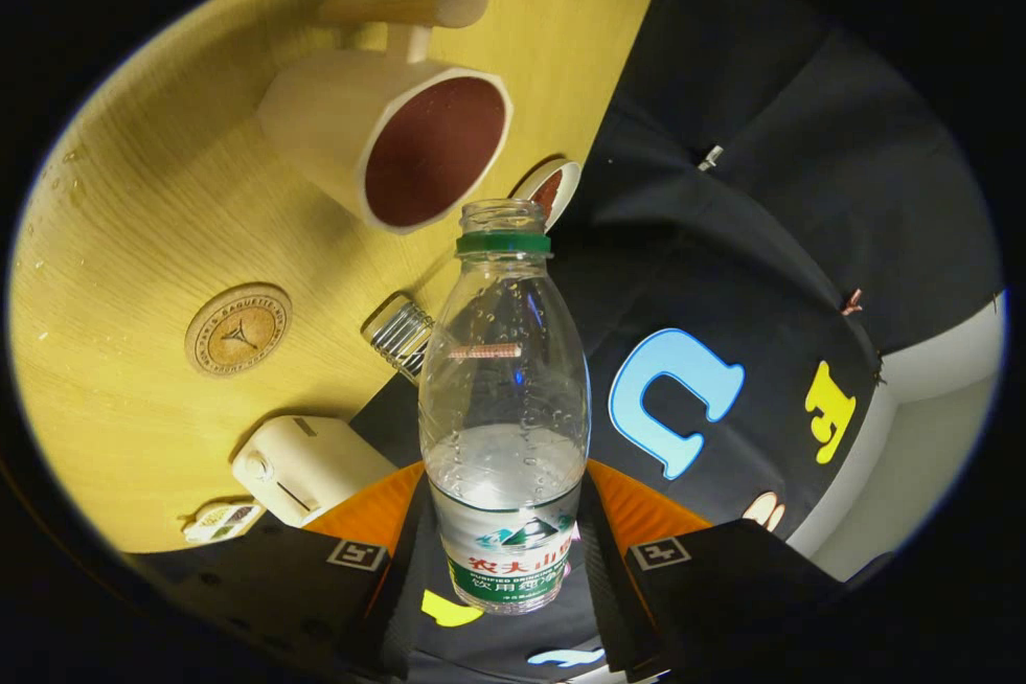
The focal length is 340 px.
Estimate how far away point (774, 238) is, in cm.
79.2
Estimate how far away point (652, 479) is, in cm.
60.9
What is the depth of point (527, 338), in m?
0.098
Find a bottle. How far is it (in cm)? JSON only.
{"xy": [505, 391], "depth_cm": 9.6}
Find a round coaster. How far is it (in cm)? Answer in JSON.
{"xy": [238, 328], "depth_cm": 19.9}
